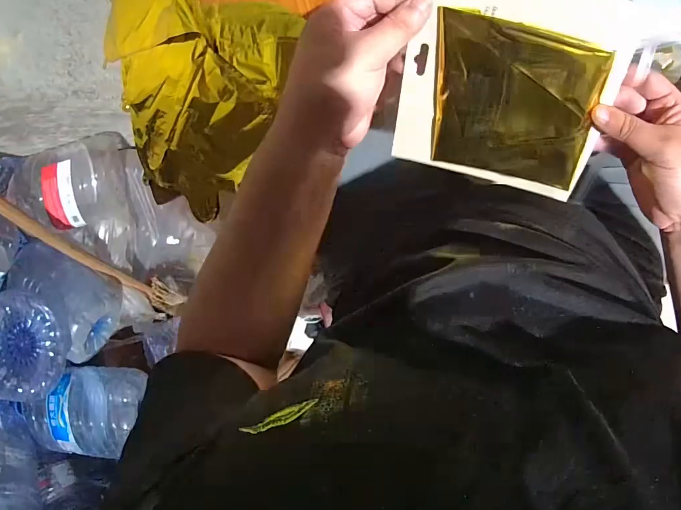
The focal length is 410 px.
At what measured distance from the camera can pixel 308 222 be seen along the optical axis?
0.323 m

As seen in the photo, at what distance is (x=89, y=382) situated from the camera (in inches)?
32.37

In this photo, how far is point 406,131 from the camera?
331 mm

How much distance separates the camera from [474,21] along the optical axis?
0.238 meters

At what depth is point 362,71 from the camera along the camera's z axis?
250 mm

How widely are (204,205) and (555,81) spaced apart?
1.267 feet

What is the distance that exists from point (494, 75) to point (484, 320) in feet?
0.586

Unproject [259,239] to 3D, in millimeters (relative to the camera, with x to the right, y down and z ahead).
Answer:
(-62, -12, 308)

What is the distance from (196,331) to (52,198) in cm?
79.4

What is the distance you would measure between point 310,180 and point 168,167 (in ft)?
0.838

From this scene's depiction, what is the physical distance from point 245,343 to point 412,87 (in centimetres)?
26.4

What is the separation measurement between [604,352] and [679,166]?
0.151 meters

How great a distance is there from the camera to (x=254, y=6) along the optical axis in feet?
1.287

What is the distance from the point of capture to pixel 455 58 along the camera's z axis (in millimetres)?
263

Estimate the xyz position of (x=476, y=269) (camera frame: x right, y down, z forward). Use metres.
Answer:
(0.099, 0.010, 0.285)

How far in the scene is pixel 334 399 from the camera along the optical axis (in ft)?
0.731

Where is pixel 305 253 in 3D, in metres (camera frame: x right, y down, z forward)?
(-0.030, -0.002, 0.344)

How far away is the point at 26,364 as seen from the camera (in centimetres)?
62.8
